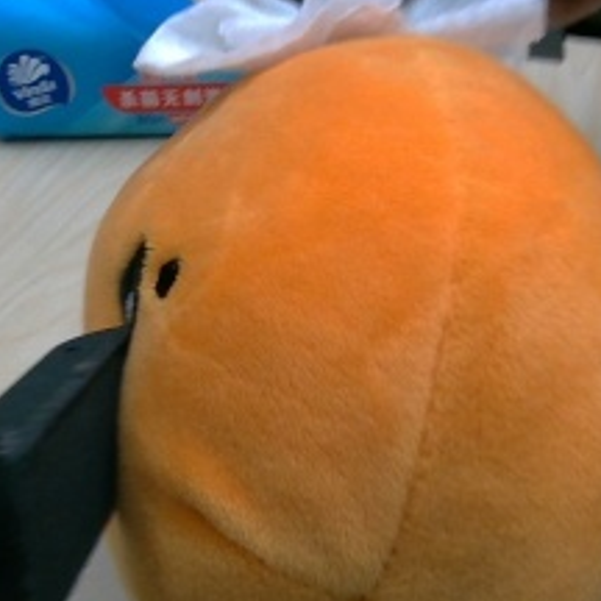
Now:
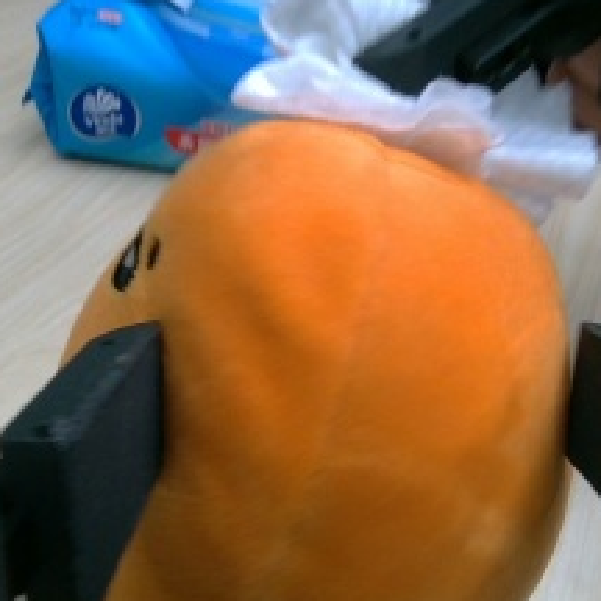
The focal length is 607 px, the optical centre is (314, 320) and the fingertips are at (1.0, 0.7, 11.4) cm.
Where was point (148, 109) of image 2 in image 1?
[79, 69]
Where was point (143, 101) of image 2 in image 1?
[71, 61]
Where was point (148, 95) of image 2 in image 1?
[76, 53]
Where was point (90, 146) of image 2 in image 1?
[28, 123]
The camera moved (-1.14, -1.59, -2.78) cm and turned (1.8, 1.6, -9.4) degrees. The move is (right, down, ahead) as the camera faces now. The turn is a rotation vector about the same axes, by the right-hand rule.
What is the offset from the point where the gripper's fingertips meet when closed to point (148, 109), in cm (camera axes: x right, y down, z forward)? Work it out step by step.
In image 1: (79, 69)
Lens distortion: small
Without the rotation = (79, 69) rotated by (-1.8, -1.6, 9.4) degrees = (105, 52)
Shift in y = 52 - 109 = -57 px
Pixels from centre = 52 - 320 = -268 px
Depth = (focal length · move down - pixels from centre · move ahead) / shift = (607 · (-1.59) - (-268) · (-2.78)) / (-57) = (-965.13 - 745.04) / (-57) = -1710.17 / (-57) = 30.0 cm
Right of the camera = (x - centre x) · depth / focal length = (148 - 314) · 30.0 / 607 = -8.2 cm
Down from the camera = (y - centre y) · depth / focal length = (109 - 320) · 30.0 / 607 = -10.4 cm
From the fingertips = (right, down, depth) - fingertips = (-8.2, -10.4, 30.0) - (1.0, 0.7, 11.4) = (-9.2, -11.1, 18.6) cm
Between the fingers? no
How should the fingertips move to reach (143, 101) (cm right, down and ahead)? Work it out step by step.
In image 1: (71, 61)
Lens distortion: small
Without the rotation = (71, 61) rotated by (-1.8, -1.6, 9.4) degrees = (99, 43)
Shift in y = 43 - 101 = -58 px
Pixels from centre = 43 - 320 = -277 px
Depth = (focal length · move down - pixels from centre · move ahead) / shift = (607 · (-1.59) - (-277) · (-2.78)) / (-58) = (-965.13 - 770.06) / (-58) = -1735.19 / (-58) = 29.9 cm
Right of the camera = (x - centre x) · depth / focal length = (143 - 314) · 29.9 / 607 = -8.4 cm
Down from the camera = (y - centre y) · depth / focal length = (101 - 320) · 29.9 / 607 = -10.8 cm
From the fingertips = (right, down, depth) - fingertips = (-8.4, -10.8, 29.9) - (1.0, 0.7, 11.4) = (-9.4, -11.5, 18.5) cm
Between the fingers? no
